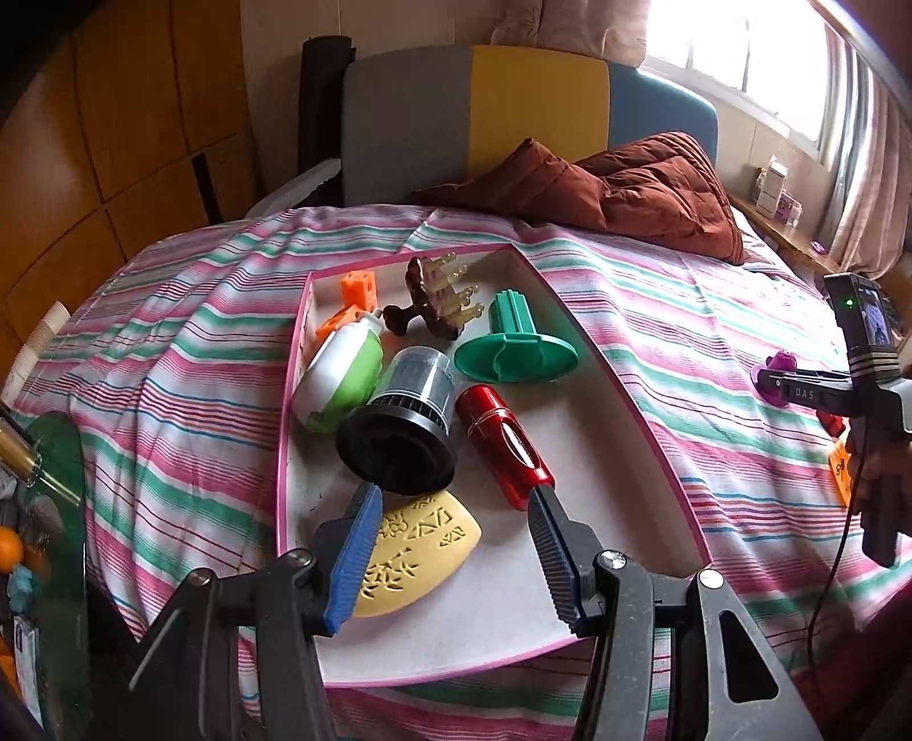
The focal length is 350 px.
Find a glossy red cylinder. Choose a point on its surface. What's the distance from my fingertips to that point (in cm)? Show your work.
Where the fingertips would meet: at (452, 490), depth: about 13.1 cm
Glossy red cylinder: at (499, 436), depth: about 17.5 cm
Ahead = object depth - fingertip depth = 17.5 - 13.1 = 4.4 cm
Right of the fingertips: about 2.3 cm
Down from the fingertips: about -1.6 cm
Total distance = sqrt(ahead^2 + right^2 + down^2) = sqrt(4.4^2 + 2.3^2 + (-1.6)^2) = 5.2 cm
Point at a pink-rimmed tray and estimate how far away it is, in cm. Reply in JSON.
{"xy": [492, 616], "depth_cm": 13.8}
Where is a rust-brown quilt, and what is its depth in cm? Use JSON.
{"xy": [656, 188], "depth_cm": 39.0}
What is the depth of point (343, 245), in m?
0.372
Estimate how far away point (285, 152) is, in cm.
99.1
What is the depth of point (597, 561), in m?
0.073
